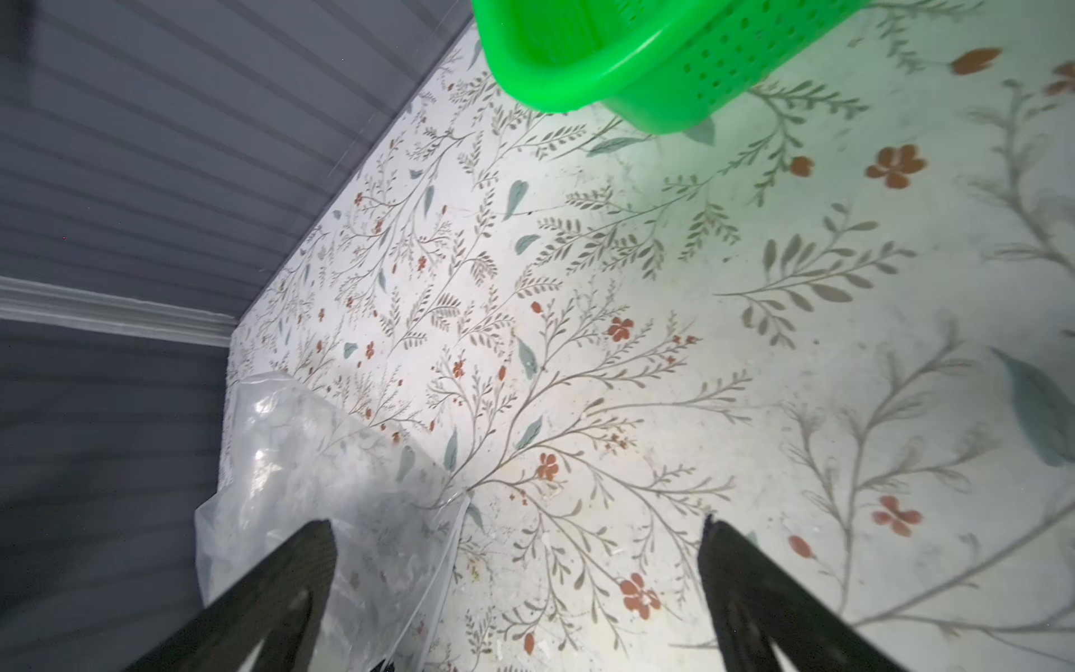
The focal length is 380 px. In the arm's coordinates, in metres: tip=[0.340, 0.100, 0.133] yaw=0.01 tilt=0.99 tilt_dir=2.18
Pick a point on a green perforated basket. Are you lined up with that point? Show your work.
Green perforated basket: pixel (696, 71)
Spot straight below the gripper: (675, 496)
Offset right in the picture ≈ 0.047 m
Offset up in the picture ≈ 0.162 m
Picture right, in the arm's axes = (cos(yaw), sin(yaw)) = (cos(0.01), sin(0.01)) = (1.000, 0.010)
Picture up, in the arm's axes = (-sin(yaw), cos(yaw)) = (-0.010, 1.000)
Move = offset right × picture right + offset up × picture up = 0.047 × (1.000, 0.010) + 0.162 × (-0.010, 1.000) = (0.045, 0.162) m
New position = tip + move = (0.340, 0.100) + (0.045, 0.162) = (0.385, 0.262) m
Length of the move = √(0.045² + 0.162²) = 0.168 m
Lined up (within 0.02 m)? 0.168 ≥ 0.02, so no
